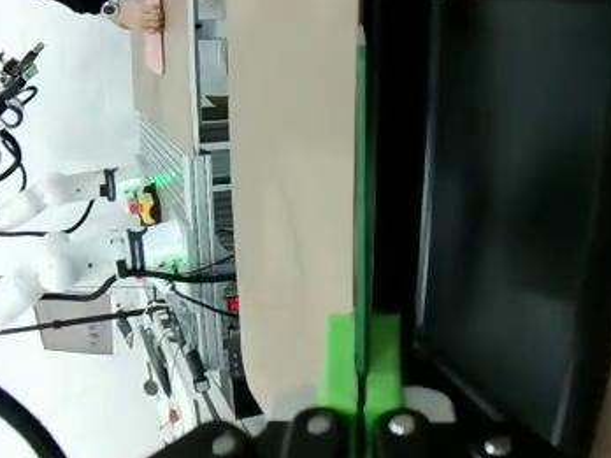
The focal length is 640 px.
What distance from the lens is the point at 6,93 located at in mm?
1377

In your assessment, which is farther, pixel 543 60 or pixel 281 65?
pixel 281 65

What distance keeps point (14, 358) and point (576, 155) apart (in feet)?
9.650

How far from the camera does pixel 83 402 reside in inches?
111.28

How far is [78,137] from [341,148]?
291.0 centimetres

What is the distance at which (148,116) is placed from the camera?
2031 mm

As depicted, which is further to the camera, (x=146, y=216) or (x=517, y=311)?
(x=146, y=216)

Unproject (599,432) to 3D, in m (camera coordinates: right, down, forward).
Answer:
(0.099, 0.072, 0.191)

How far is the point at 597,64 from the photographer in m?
0.169

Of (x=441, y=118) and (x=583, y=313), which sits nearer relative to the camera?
(x=583, y=313)

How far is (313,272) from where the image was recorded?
1.354 ft

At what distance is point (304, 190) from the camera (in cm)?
41.1

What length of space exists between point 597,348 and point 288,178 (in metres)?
0.298

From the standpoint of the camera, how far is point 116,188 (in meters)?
2.277

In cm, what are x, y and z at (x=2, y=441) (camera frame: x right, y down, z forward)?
(-148.8, 105.3, 271.7)

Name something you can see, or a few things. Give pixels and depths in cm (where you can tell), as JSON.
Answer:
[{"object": "tray", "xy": [529, 183], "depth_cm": 20.8}, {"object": "BCB", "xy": [362, 183]}]

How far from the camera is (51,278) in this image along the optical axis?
1491 mm

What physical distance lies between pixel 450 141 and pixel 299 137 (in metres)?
0.172
